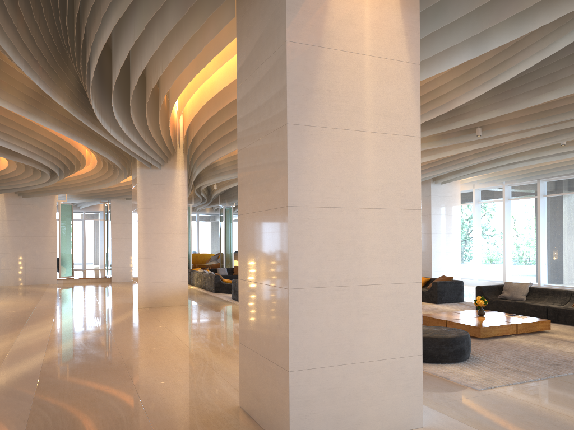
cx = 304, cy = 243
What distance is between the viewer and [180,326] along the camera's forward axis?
31.5 feet

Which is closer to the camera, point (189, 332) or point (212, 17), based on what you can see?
point (212, 17)

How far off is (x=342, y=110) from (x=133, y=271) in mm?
10736

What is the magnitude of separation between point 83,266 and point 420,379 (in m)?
26.9

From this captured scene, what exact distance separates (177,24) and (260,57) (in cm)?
191

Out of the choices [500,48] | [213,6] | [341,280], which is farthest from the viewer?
[500,48]

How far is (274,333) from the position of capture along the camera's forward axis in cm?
401

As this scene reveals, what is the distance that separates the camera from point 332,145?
3.91 metres

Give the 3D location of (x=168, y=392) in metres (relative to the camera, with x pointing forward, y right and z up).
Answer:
(5.36, -1.46, -1.60)

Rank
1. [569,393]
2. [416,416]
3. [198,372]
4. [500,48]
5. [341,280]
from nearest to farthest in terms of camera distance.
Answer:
[341,280] < [416,416] < [569,393] < [500,48] < [198,372]

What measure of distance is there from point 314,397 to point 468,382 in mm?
2521

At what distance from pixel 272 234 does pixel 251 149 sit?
921 mm

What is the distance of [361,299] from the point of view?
402cm

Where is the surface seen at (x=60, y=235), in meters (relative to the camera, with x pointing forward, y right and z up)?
(20.60, -10.11, 0.34)

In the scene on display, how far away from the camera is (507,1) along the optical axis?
442 centimetres

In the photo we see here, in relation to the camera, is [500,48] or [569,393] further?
[500,48]

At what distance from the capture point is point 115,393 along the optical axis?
5.32 m

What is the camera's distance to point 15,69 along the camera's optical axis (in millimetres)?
6674

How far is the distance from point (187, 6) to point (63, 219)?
61.9 ft

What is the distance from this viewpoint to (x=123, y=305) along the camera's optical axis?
13.0 meters

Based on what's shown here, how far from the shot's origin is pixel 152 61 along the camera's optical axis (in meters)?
6.88

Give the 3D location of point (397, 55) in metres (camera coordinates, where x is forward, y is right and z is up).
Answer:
(4.18, 0.79, 1.59)

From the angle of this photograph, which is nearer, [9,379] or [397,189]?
[397,189]
